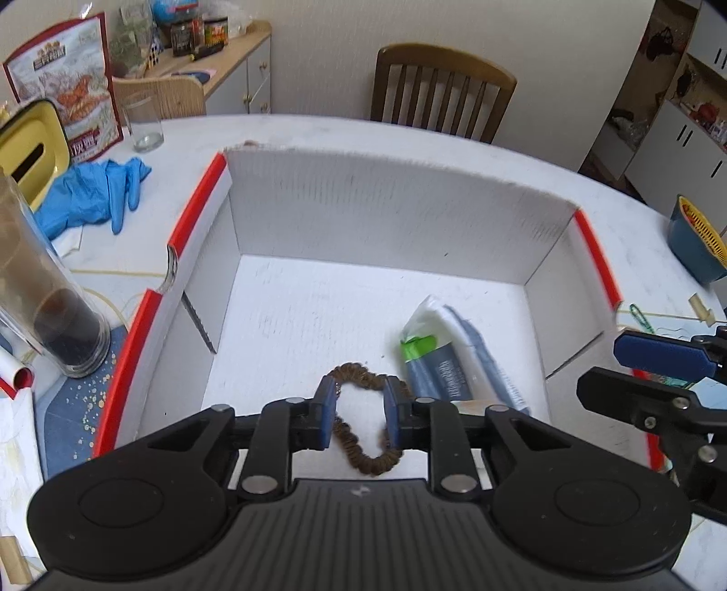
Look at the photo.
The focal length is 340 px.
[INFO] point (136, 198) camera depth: 31.3 cm.
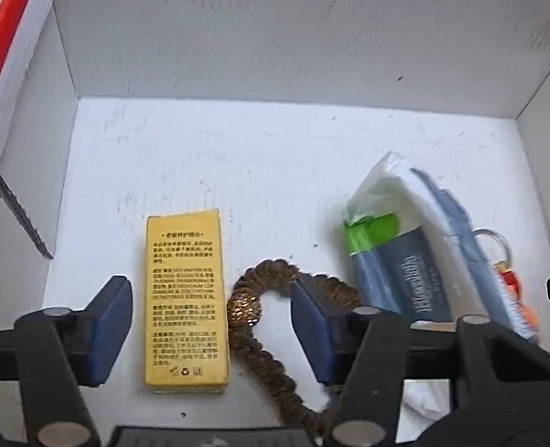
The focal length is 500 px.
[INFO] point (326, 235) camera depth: 24.7 cm.
